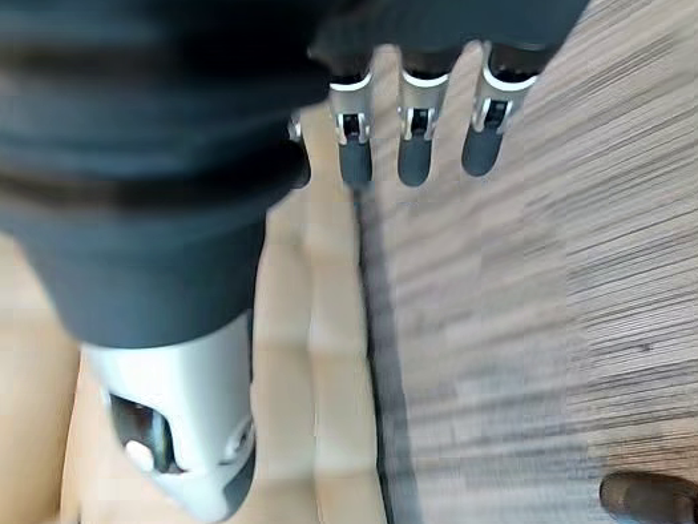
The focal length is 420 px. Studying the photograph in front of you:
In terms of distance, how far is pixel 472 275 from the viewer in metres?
0.75

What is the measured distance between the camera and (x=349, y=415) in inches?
27.85

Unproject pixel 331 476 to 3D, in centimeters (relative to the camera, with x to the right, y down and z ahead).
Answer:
(-2.6, 32.4, 63.0)

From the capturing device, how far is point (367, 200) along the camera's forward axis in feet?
3.14

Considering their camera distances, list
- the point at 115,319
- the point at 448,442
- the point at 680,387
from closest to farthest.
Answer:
the point at 115,319 → the point at 680,387 → the point at 448,442

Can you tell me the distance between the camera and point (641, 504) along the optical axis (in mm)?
521

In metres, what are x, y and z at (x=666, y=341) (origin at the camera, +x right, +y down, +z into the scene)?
(0.409, 0.102, 0.556)

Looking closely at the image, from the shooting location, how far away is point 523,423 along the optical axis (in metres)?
0.65

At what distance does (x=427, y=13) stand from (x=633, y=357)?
25.50 inches

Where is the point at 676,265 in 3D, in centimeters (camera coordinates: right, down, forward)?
(42.8, 0.4, 56.6)

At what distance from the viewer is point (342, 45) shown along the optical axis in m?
0.08

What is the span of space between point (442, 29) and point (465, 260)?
0.72 meters

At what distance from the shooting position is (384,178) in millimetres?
937

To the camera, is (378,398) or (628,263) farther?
(378,398)

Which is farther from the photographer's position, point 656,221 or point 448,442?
point 448,442

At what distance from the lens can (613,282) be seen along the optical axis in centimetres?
60.9

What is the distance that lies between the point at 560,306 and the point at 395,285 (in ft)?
1.00

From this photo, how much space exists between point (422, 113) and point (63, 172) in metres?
0.12

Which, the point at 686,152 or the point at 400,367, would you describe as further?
the point at 400,367

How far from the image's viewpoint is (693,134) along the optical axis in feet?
1.92

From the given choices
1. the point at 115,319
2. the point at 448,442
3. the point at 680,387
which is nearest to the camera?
the point at 115,319

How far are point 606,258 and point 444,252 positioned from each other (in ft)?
0.86

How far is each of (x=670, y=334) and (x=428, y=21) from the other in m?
0.64
